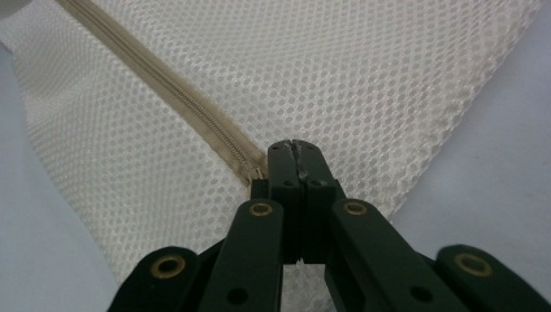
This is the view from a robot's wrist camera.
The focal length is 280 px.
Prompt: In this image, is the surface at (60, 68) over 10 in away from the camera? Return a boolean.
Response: False

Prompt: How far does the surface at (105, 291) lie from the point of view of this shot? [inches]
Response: 4.8

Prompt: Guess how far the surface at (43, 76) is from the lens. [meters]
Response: 0.172

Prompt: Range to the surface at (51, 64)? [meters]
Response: 0.170

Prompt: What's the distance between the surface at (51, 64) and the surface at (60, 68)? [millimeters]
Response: 9

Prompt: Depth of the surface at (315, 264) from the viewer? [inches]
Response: 3.1

